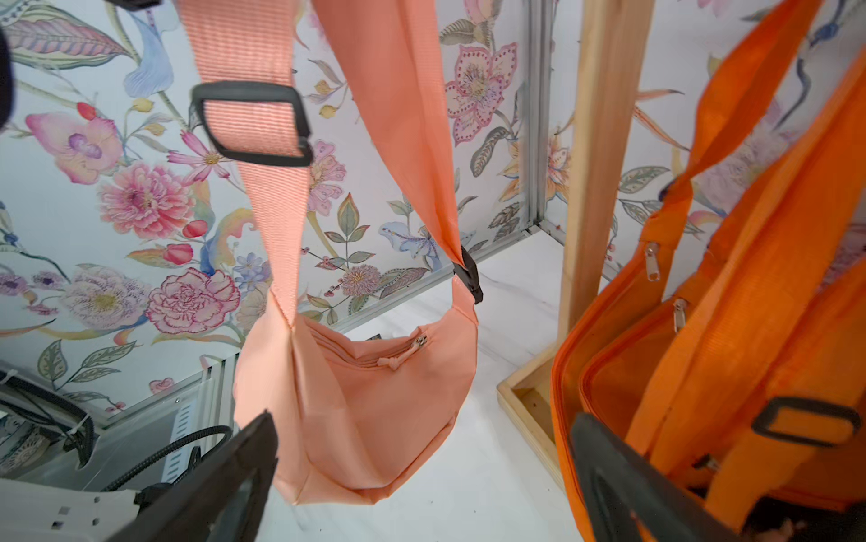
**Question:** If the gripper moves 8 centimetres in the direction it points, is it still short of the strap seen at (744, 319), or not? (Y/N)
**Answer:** N

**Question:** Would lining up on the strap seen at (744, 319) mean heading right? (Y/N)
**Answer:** Y

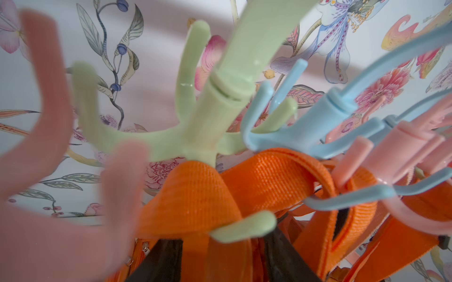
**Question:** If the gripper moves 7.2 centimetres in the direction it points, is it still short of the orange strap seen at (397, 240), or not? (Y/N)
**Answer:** N

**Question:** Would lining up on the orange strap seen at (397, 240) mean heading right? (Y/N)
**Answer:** Y

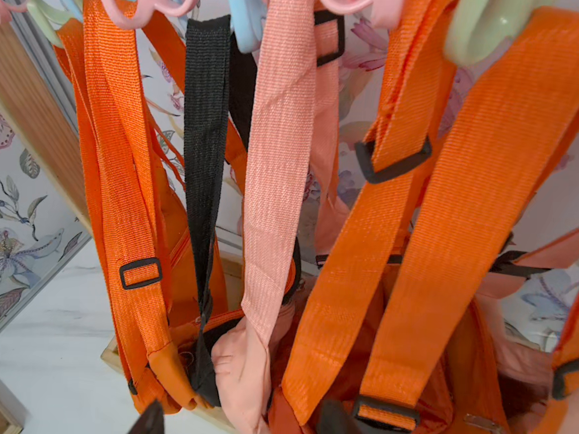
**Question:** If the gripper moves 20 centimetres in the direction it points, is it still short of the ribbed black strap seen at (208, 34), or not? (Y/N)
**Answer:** N

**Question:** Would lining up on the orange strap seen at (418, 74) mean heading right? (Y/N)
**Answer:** Y

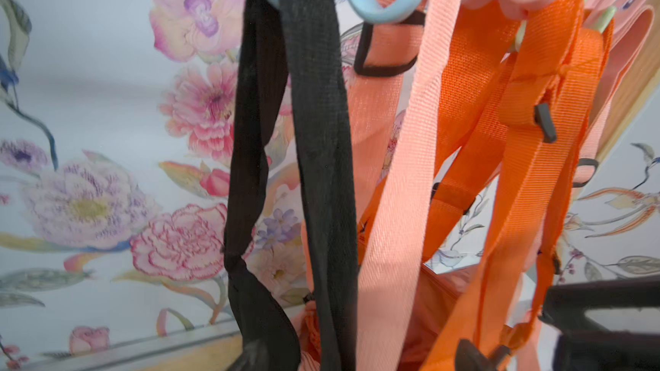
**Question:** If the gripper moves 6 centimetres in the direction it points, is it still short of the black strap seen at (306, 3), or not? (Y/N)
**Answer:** N

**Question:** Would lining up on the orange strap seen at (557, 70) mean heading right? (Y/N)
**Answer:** Y

